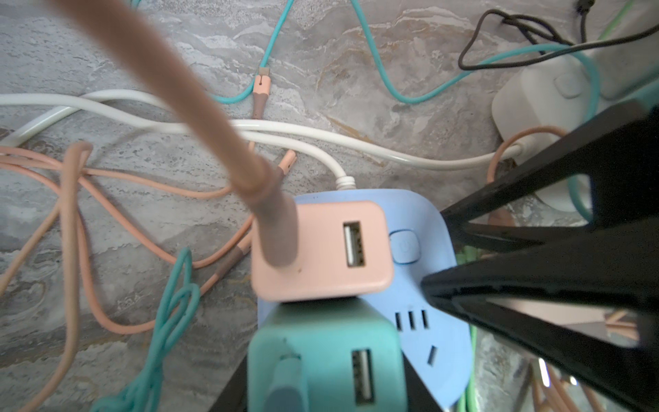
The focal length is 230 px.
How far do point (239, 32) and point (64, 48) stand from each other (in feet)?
0.405

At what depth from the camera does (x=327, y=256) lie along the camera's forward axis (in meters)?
0.065

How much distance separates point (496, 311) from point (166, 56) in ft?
0.387

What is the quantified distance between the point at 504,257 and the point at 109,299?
190mm

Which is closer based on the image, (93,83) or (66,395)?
(66,395)

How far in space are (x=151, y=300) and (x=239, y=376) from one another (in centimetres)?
10.0

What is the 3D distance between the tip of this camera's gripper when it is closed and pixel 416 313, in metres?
0.046

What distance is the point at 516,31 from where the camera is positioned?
7.79 inches

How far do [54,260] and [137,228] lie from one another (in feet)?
0.150

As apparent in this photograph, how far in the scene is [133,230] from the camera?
136 millimetres

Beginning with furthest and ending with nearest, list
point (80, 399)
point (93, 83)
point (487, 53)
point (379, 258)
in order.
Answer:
point (487, 53) → point (93, 83) → point (80, 399) → point (379, 258)

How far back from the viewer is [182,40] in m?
0.174

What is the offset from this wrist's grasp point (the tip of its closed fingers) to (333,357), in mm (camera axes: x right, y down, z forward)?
(3, -16, -36)

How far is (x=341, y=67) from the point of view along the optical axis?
0.177m

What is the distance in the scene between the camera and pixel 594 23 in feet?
0.677

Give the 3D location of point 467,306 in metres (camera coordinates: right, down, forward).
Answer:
(0.058, 0.036, 0.093)

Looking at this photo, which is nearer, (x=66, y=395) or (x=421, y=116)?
(x=66, y=395)

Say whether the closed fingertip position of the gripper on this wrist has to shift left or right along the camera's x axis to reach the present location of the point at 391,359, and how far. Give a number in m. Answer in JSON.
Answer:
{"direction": "right", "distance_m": 0.018}

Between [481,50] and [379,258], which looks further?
[481,50]

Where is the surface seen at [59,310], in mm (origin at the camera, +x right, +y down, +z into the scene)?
(-145, 51, 126)

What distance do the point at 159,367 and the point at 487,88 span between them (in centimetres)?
27.4

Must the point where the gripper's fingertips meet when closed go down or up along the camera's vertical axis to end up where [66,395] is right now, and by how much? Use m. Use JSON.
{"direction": "down", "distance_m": 0.037}

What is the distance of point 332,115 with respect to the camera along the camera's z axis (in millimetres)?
166

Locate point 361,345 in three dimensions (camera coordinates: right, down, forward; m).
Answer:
(0.010, 0.032, 0.059)

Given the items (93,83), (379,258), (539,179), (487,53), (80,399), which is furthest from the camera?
(487,53)

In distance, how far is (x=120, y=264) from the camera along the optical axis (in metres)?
0.133

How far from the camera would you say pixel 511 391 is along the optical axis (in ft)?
0.427
